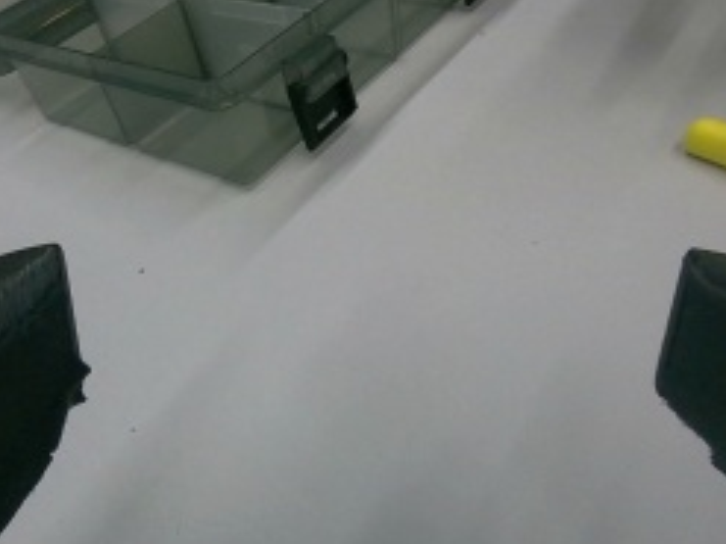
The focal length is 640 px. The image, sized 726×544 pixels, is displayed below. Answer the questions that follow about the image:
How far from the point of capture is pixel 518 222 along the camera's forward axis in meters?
0.192

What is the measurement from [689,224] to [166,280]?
15.2 cm

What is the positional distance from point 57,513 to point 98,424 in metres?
0.024

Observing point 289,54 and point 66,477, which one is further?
point 289,54

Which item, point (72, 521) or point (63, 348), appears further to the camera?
point (72, 521)

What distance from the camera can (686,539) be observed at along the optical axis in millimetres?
123

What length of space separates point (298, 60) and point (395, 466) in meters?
0.133

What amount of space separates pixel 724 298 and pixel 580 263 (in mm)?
99

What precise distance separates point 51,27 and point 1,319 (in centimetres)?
23.9

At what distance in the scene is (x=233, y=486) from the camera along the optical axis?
14.1cm

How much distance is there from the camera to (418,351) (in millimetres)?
163

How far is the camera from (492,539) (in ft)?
0.417

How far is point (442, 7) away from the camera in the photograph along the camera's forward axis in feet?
0.934

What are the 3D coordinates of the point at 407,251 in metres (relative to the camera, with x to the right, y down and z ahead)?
(0.013, -0.006, 0.189)

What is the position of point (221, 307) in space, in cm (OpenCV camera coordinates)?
(-4.1, 1.0, 18.3)

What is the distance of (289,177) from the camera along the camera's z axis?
0.222m

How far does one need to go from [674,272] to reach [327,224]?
98mm

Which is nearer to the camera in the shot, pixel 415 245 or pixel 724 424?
pixel 724 424

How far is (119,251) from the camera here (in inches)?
8.11

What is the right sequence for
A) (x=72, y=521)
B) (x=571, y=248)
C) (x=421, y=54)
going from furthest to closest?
(x=421, y=54), (x=571, y=248), (x=72, y=521)

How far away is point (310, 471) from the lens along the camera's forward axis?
0.142m

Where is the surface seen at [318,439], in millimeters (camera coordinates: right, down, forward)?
(-10, 39, 148)

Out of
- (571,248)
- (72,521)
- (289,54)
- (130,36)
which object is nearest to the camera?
(72,521)
